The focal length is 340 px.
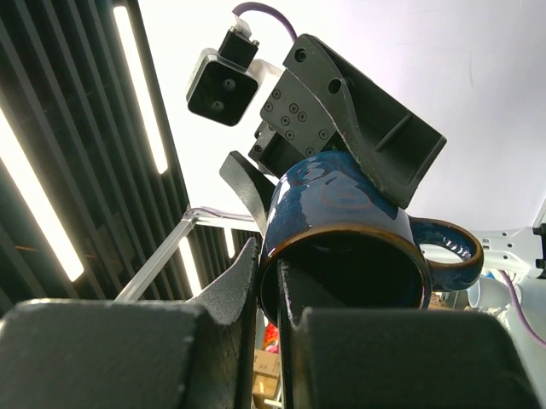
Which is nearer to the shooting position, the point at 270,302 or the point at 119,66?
the point at 270,302

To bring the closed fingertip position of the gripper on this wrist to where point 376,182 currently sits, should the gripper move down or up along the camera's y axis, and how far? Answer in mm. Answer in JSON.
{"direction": "up", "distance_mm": 26}

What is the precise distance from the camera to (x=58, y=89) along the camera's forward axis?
1.779 meters

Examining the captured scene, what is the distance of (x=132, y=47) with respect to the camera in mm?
2164

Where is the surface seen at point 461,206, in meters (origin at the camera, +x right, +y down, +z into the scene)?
(0.461, 0.006, 0.814)

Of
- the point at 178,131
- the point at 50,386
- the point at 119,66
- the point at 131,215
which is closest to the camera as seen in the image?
the point at 50,386

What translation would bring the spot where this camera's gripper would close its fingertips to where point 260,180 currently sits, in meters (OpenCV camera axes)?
(-0.006, -0.034, 0.075)

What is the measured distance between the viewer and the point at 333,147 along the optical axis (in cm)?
21.5

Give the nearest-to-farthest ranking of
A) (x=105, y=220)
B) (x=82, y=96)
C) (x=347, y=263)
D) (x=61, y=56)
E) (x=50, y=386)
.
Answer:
(x=50, y=386)
(x=347, y=263)
(x=61, y=56)
(x=82, y=96)
(x=105, y=220)

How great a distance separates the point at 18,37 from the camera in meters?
1.576

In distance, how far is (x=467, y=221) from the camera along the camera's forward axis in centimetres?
83.4

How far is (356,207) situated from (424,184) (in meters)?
0.776

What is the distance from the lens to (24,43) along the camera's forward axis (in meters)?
1.594

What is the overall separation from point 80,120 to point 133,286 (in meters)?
1.560

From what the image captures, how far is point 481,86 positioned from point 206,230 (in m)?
3.472

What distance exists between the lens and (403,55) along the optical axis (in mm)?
662

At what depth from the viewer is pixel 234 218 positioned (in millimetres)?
1021

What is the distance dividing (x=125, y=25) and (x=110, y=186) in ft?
3.471

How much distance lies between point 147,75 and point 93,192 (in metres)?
0.903

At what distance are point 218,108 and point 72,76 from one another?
6.653 feet

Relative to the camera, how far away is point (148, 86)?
240.3 cm

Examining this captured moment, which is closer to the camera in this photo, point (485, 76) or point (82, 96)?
point (485, 76)

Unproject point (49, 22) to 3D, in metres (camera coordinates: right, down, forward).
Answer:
(-1.124, -0.908, 1.650)

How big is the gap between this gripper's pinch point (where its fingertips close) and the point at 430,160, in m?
0.100

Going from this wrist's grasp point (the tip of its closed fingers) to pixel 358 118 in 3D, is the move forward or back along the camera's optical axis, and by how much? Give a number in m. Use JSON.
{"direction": "forward", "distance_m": 0.031}

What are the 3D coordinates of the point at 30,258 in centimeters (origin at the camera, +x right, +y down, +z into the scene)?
(-141.2, 31.5, 191.3)

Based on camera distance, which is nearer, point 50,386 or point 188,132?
point 50,386
